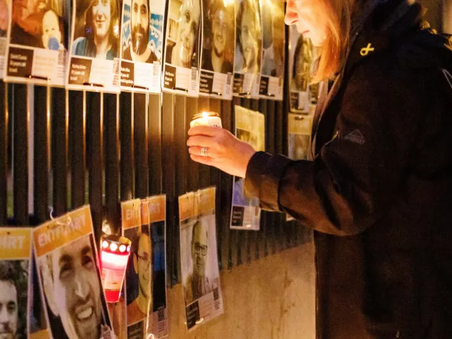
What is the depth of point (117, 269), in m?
2.715
